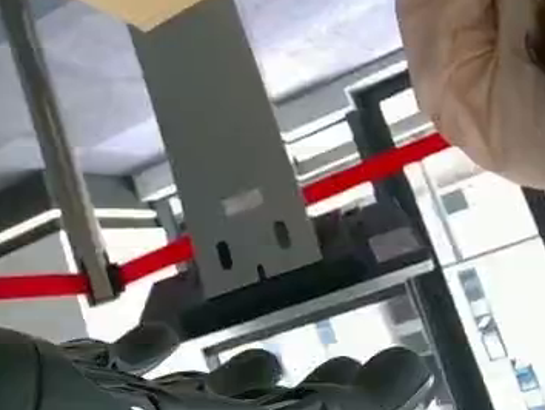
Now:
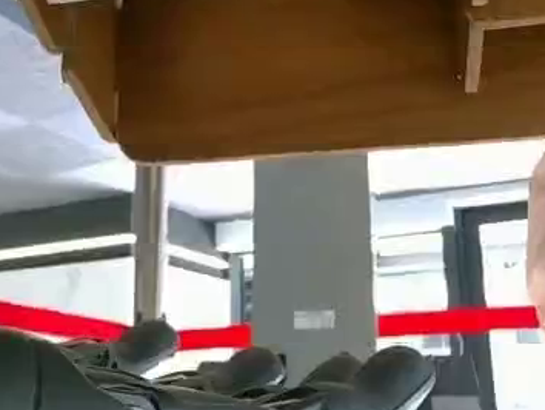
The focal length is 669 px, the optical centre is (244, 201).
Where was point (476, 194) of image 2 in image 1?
[366, 75]
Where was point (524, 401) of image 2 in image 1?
[461, 249]
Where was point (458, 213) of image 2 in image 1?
[356, 97]
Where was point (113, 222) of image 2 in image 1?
[31, 204]
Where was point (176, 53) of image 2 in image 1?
out of view
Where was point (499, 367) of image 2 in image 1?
[432, 226]
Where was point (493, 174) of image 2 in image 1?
[374, 53]
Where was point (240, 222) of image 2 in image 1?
[156, 169]
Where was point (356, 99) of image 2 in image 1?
out of view
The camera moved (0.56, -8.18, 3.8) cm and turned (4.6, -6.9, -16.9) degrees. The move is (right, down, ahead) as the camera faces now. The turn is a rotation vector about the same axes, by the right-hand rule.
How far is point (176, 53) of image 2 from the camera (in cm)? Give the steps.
Match in image 1: out of view, so can't triangulate
Depth ≈ 19.0 cm
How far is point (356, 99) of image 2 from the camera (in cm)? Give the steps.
Match in image 1: out of view, so can't triangulate
Depth ≈ 17.6 cm
